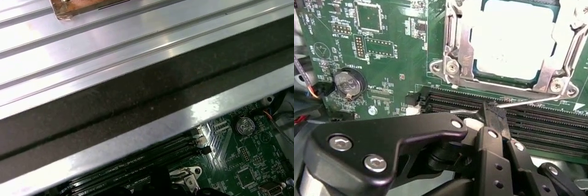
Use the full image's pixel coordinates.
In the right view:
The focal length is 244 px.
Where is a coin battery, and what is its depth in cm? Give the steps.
Pixel: (349, 83)
Edges: (342, 68), (356, 97)
Apparent size = sqrt((356 - 342)**2 + (97 - 68)**2) = 32 px
Physical size ~ 2.3 cm
Distance from the camera = focal length * physical size / apparent size = 244 * 2.3 / 32 = 17.5 cm
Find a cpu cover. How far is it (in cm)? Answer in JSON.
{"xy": [577, 41], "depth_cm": 14.1}
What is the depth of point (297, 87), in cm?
21.7
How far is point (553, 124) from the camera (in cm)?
18.1
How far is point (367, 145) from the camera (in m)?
0.08
